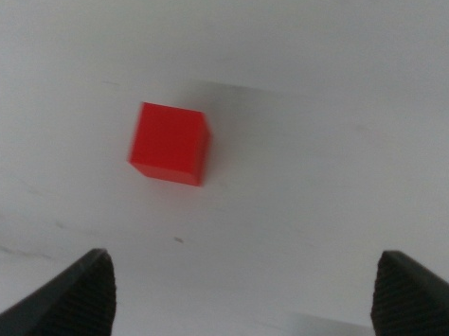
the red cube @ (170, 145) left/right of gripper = left
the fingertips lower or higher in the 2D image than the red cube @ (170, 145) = lower
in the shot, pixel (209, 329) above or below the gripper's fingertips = below
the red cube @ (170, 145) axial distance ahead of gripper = 21.0cm
